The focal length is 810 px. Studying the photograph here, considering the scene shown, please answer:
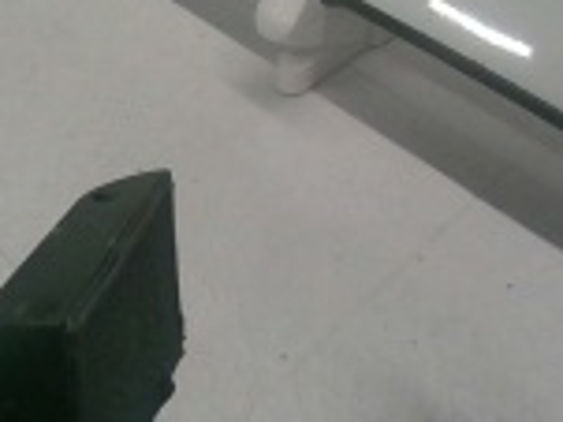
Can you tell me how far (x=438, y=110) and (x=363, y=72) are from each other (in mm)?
22

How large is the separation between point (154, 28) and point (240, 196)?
66 millimetres

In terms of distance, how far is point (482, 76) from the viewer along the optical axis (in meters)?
0.16

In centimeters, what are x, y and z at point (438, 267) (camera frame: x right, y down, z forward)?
(3.2, 1.1, 16.3)

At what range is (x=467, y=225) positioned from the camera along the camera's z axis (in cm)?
16.9

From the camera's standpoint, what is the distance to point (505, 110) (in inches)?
7.40

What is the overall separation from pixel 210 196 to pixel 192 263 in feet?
0.06

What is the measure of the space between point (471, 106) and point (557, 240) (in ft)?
0.14

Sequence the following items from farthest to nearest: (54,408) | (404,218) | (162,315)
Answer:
(404,218) > (162,315) > (54,408)

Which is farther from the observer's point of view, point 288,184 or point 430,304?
point 288,184

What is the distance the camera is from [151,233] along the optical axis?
0.09m

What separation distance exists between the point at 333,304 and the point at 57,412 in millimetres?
94

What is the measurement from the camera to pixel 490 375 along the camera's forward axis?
148 millimetres

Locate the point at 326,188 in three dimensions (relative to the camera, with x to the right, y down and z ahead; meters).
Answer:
(0.010, -0.005, 0.179)

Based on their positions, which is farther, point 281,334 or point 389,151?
point 389,151

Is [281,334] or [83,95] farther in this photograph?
[83,95]

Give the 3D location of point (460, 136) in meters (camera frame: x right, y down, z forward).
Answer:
(0.042, -0.017, 0.185)

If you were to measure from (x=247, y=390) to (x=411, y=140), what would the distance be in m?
0.07

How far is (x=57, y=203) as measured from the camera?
18.5 centimetres

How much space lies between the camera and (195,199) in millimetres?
181

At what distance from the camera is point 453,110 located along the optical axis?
0.623ft

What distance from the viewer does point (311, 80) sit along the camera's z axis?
196 millimetres

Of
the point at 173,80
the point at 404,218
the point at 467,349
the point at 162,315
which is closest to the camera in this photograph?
the point at 162,315
